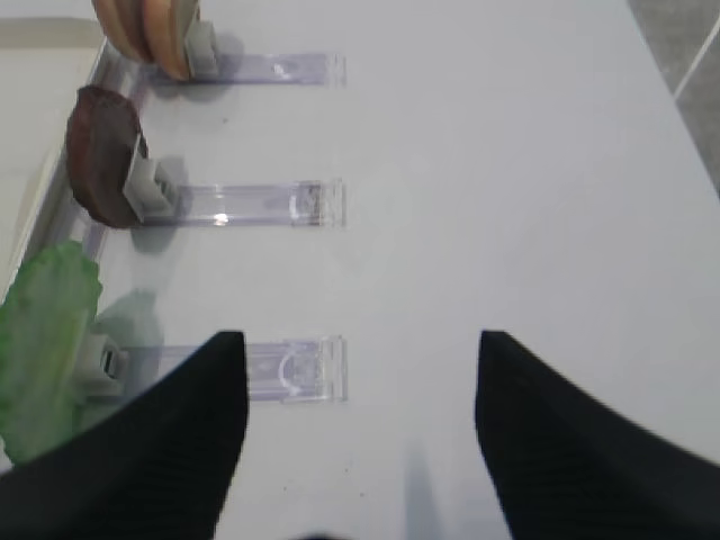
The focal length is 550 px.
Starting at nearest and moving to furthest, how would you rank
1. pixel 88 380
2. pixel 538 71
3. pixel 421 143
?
1. pixel 88 380
2. pixel 421 143
3. pixel 538 71

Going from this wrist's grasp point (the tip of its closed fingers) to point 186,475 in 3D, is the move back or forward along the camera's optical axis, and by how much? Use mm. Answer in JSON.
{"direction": "back", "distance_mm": 38}

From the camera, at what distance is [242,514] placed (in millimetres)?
288

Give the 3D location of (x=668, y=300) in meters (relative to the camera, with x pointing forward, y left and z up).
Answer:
(0.353, -0.194, -0.031)

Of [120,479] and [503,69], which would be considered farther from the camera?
[503,69]

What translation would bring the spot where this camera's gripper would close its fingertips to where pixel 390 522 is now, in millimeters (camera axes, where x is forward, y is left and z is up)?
(163, -15, -114)

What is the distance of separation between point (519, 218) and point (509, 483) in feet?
1.005

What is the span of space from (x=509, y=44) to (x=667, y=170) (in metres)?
0.179

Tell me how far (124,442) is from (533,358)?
0.228ft

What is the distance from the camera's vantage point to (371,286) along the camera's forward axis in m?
0.359

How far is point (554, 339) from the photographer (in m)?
0.339

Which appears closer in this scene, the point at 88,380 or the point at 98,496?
the point at 98,496

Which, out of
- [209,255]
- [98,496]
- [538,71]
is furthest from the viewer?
[538,71]

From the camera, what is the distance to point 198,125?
0.440 metres

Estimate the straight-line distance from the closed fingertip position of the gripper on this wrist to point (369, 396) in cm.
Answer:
20.6

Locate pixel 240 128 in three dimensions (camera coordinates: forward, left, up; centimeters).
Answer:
(43.8, 9.8, 9.9)

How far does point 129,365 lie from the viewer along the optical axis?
33.0 cm

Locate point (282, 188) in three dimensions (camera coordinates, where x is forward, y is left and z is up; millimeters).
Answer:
(404, 59, 47)

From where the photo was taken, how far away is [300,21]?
0.515m

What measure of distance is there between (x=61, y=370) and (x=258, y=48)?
0.329m

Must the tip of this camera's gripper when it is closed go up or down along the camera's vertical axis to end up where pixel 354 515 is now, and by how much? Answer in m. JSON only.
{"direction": "down", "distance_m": 0.112}

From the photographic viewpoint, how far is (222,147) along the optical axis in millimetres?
427

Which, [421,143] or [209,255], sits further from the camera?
[421,143]

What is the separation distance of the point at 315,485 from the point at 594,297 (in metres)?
0.207

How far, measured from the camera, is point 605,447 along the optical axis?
0.073 metres

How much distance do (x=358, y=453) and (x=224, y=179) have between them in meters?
0.220

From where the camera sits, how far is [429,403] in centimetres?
31.7
